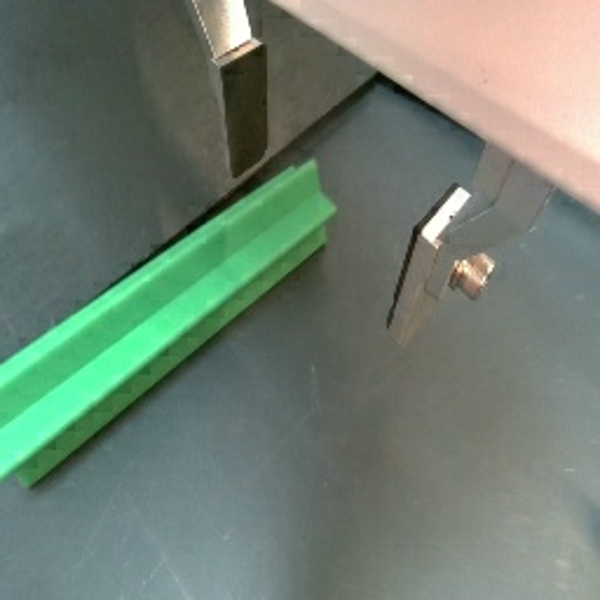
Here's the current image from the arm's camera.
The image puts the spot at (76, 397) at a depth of 12.9 cm.
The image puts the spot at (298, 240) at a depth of 16.7 cm.
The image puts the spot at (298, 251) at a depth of 18.0 cm.
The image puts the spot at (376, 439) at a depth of 14.3 cm.
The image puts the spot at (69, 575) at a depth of 12.1 cm.
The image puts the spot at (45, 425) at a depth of 12.4 cm.
